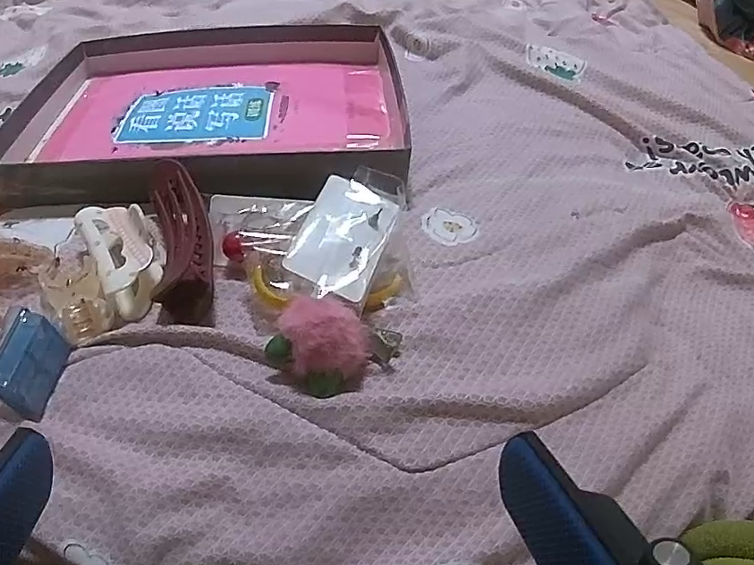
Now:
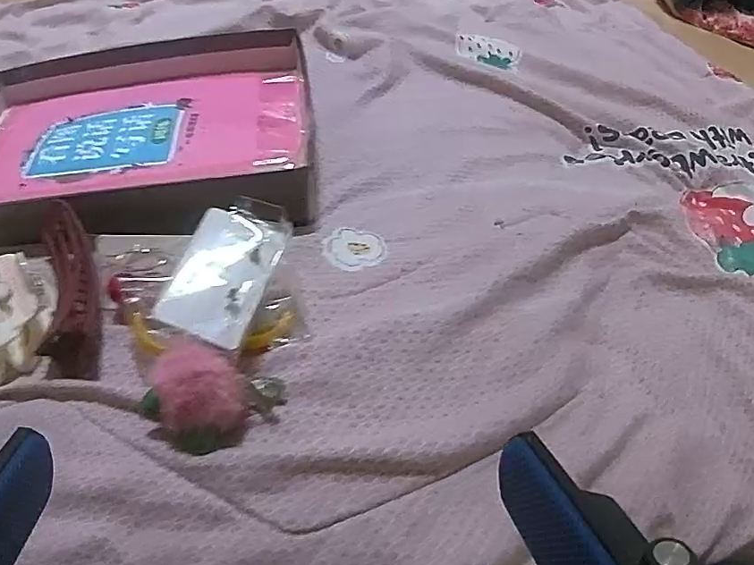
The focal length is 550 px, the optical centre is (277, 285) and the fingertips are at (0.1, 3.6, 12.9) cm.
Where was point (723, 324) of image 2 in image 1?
out of view
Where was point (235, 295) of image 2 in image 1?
[359, 253]
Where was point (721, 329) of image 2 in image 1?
out of view
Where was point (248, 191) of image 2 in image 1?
[364, 163]
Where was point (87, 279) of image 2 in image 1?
[202, 235]
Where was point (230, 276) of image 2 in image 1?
[354, 236]
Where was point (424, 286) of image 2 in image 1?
[514, 262]
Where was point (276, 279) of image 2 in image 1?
[389, 244]
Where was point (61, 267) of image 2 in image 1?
[172, 224]
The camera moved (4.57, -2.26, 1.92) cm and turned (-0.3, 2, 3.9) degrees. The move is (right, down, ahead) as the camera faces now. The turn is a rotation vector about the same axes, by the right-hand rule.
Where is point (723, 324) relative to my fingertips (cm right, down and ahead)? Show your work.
Match in image 1: out of view, so can't triangulate
Depth by eye: about 22.0 cm
Right of the camera: about 23.7 cm
Down from the camera: about 2.1 cm
Offset = (right, down, depth) - fingertips = (23.7, 2.1, 22.0) - (0.1, 3.6, 12.9) = (23.6, -1.5, 9.1) cm
If I closed now, would that point be between the fingertips? no
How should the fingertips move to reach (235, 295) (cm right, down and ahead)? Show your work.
Match in image 1: (359, 253)
Lens distortion: small
Without the rotation = (359, 253) rotated by (0.3, -2, -3.9) degrees = (337, 245)
Parallax in x = 337 - 235 = 102 px
Pixels from centre = 337 - 277 = 60 px
Depth = (focal length * move right - pixels from centre * move ahead) / parallax = (550 * 4.57 - 60 * 1.92) / 102 = (2513.5 - 115.2) / 102 = 2398.3 / 102 = 23.5 cm
Right of the camera = (x - centre x) * depth / focal length = (235 - 277) * 23.5 / 550 = -1.8 cm
Down from the camera = (y - centre y) * depth / focal length = (295 - 285) * 23.5 / 550 = 0.4 cm
Offset = (right, down, depth) - fingertips = (-1.8, 0.4, 23.5) - (0.1, 3.6, 12.9) = (-1.9, -3.2, 10.6) cm
If I closed now, would that point be between the fingertips? no
